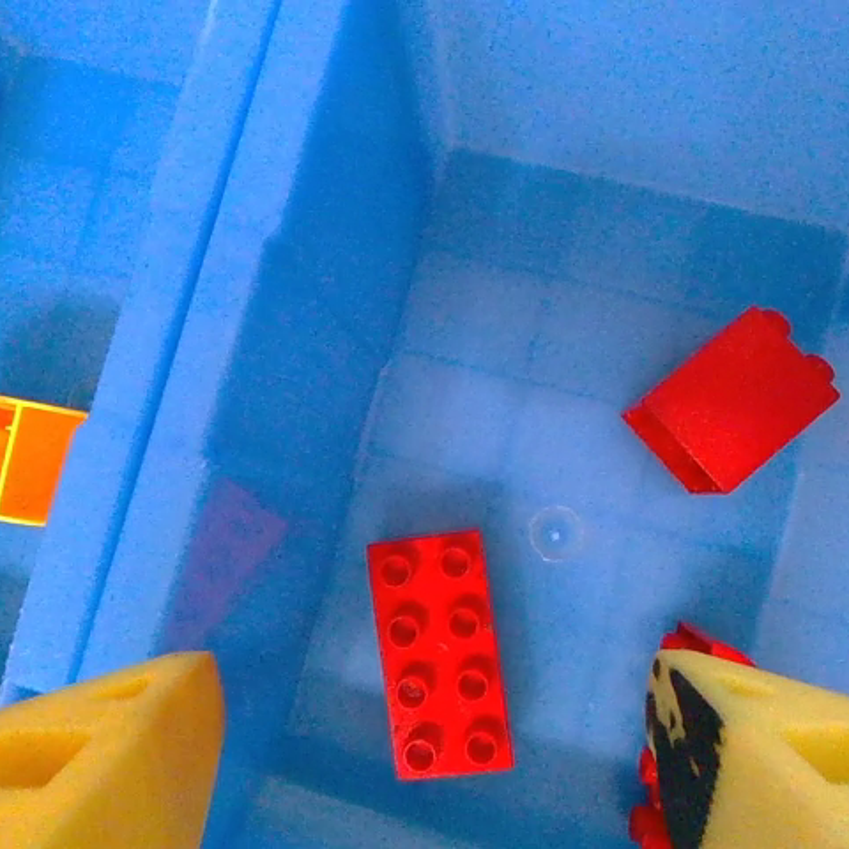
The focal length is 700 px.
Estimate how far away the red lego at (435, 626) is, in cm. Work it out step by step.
Actual size ≈ 6.3 cm
Edge pixels: (424, 538), (455, 775)
Apparent size = √((455 - 424)² + (775 - 538)²) = 239 px
Depth = focal length × actual size / apparent size = 700 × 6.3 / 239 = 18.5 cm
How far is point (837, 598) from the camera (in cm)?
16.9
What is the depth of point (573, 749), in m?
0.200
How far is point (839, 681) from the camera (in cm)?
16.0
